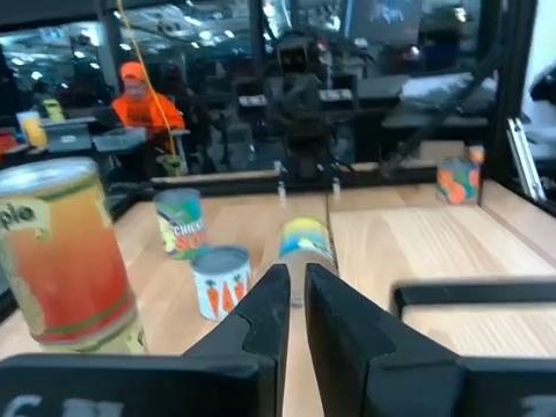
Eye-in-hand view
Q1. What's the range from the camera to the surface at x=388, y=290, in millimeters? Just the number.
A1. 345

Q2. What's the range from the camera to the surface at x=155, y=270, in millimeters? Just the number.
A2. 507

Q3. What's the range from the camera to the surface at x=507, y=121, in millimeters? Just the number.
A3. 694

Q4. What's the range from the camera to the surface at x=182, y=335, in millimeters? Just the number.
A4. 375

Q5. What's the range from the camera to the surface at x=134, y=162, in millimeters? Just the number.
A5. 2331

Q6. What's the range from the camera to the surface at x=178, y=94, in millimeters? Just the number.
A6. 3154

